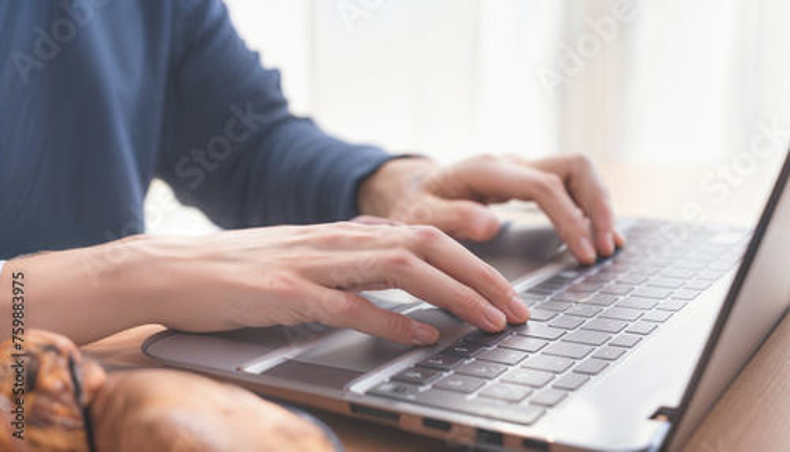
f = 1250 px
approx. length of the keyboard key @ column 506, row 392 ... 22 mm.
farther target (the trackpad @ column 373, row 346, the keyboard key @ column 506, row 392) ... The trackpad.
the laptop keyboard distance from viewpoint ... 594 mm.
